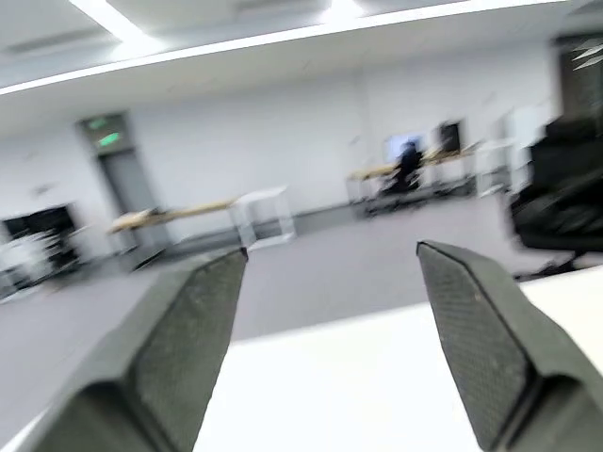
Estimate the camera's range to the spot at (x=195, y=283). 3 in
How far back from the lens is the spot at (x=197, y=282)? 3 in
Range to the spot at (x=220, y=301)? 3 in
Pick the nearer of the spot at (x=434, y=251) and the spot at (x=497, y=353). the spot at (x=497, y=353)
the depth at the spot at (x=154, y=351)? 2 in
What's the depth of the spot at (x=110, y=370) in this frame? 2 in
